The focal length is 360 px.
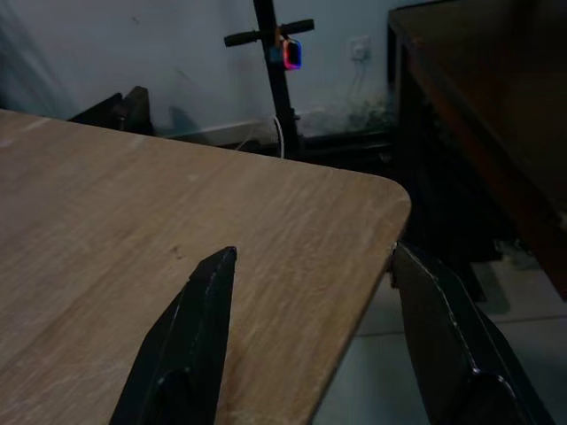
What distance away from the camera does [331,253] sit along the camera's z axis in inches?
7.63

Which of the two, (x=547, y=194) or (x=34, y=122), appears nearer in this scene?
(x=547, y=194)

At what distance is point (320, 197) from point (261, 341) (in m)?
0.10

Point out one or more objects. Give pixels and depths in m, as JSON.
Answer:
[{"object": "light wooden table", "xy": [134, 222], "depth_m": 0.250}]

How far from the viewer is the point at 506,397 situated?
6.2 centimetres

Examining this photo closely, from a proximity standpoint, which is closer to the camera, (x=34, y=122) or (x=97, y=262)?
(x=97, y=262)

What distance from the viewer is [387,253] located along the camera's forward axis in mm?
187

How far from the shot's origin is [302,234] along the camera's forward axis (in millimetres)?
209

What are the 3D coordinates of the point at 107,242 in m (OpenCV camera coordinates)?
(-0.117, 0.018, 0.238)

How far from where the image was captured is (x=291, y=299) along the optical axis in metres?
0.18

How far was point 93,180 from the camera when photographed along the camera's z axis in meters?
0.31

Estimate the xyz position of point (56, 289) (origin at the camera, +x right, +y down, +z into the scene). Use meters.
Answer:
(-0.134, 0.044, 0.213)

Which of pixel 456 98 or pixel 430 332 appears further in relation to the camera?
pixel 456 98

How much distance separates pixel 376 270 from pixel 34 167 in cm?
34.0

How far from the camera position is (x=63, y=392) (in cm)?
16.2

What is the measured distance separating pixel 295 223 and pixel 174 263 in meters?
0.07

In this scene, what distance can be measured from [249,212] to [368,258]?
8.4 cm

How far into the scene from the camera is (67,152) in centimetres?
36.2
